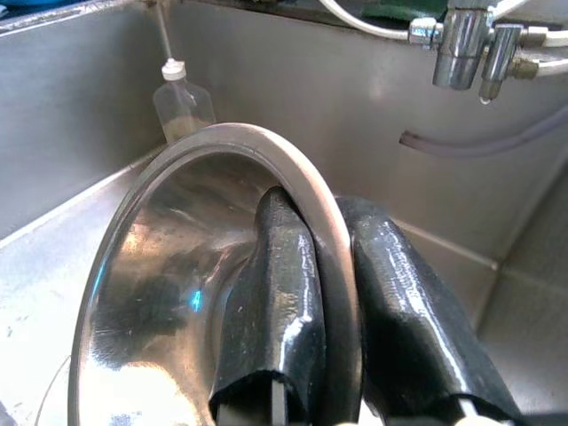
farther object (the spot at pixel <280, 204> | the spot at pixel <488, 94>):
spot at pixel <488, 94>
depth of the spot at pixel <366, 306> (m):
0.062
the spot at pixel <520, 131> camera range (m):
0.306
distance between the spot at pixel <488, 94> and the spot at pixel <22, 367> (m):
0.454
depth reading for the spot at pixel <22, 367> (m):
0.346
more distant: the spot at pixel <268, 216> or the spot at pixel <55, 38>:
spot at pixel <55, 38>
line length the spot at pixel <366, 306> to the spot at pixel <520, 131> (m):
0.320
